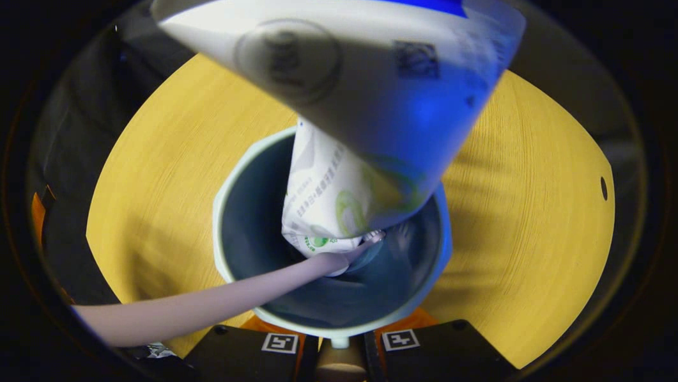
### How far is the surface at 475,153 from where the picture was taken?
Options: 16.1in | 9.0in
9.0in

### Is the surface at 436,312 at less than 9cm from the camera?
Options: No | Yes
No

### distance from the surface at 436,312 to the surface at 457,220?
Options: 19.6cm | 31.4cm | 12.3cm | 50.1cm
12.3cm

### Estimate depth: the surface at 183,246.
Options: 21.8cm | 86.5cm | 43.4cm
21.8cm

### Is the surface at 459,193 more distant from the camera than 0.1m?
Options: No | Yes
Yes

